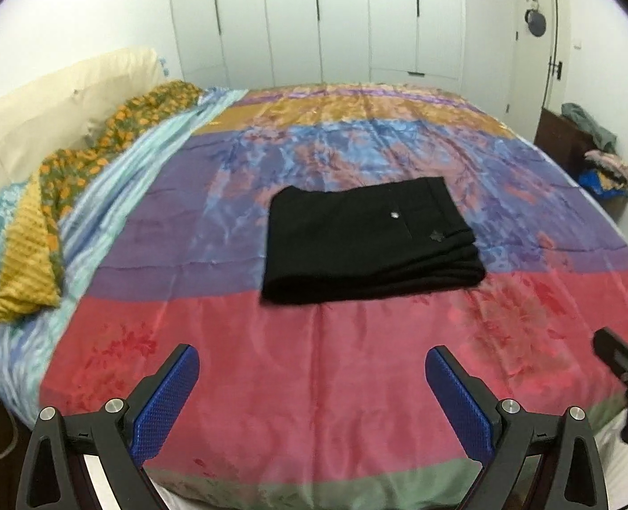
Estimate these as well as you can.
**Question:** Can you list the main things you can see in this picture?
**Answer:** Bed, colourful bedspread, folded black garment, pillows, white cupboards, door, gripper fingers

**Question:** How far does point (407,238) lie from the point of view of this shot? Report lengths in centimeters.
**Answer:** ~39.7 cm.

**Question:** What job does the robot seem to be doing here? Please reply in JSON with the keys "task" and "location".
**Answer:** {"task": "folding or handling a garment", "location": "bedroom"}

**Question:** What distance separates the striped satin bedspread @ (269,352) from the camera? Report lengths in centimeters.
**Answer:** ~29.2 cm.

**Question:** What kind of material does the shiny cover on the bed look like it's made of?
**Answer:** Satin or silky fabric

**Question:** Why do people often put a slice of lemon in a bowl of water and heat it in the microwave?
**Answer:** To loosen grime and freshen the smell

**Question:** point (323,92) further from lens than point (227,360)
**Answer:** Yep.

